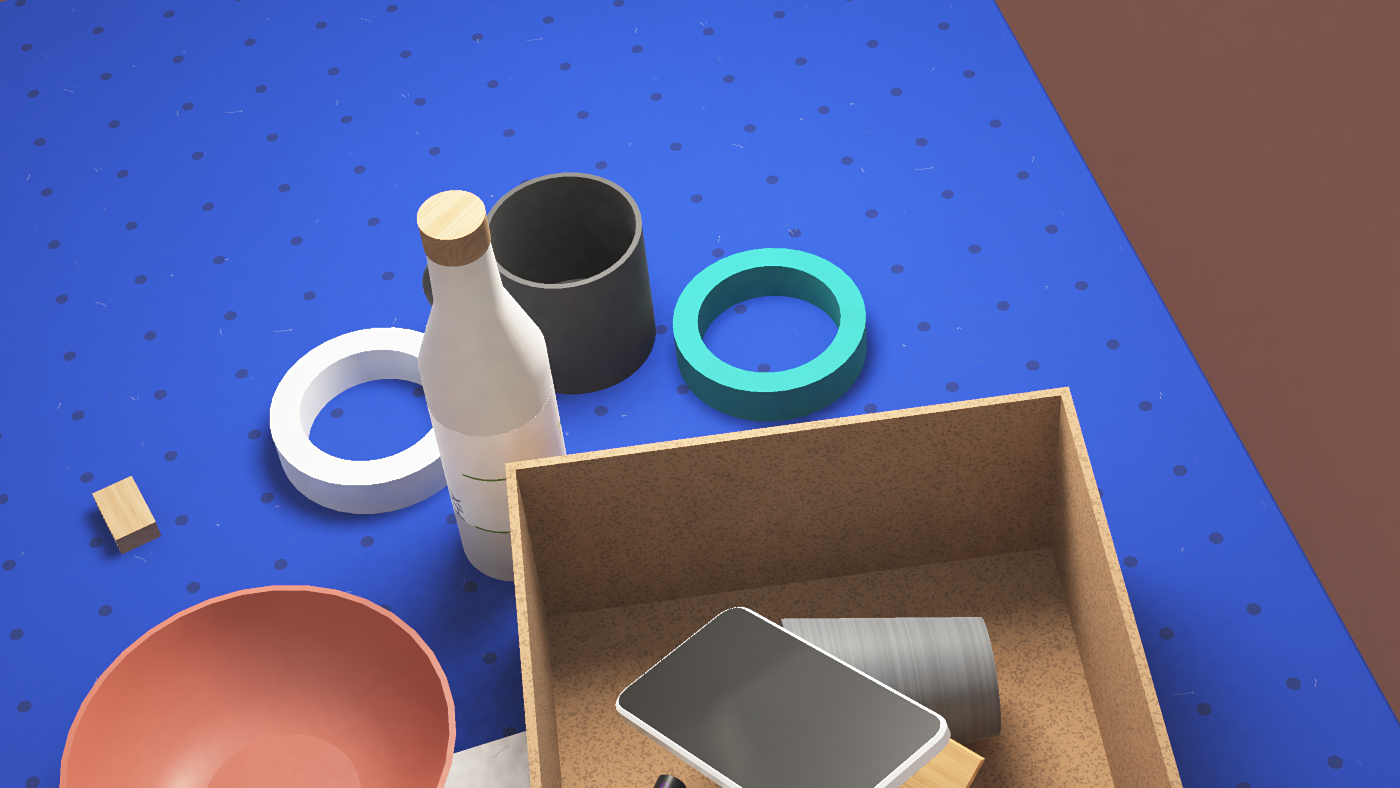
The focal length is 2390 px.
Question: 20 inches — is point (755, 559) closer than that to the camera? Yes or no?
Answer: No

Question: Out of the bottle near (481, 377) and point (548, 226), which is closer in?
Answer: The bottle near (481, 377)

Question: Work out whether point (442, 391) or point (632, 48) is the more distant one.
Answer: Point (632, 48)

Question: How far is point (131, 745) away from the phone near (778, 712)?
Answer: 12.5 inches

Question: What is the distance between the bottle near (481, 377) and point (442, 391), measured point to point?
Answer: 0.9 inches

Question: So how far away from us is the phone near (778, 712) in this picture?
Answer: 39.8 inches

Question: Along the viewing direction, how far away is point (131, 745)?
Answer: 43.9 inches

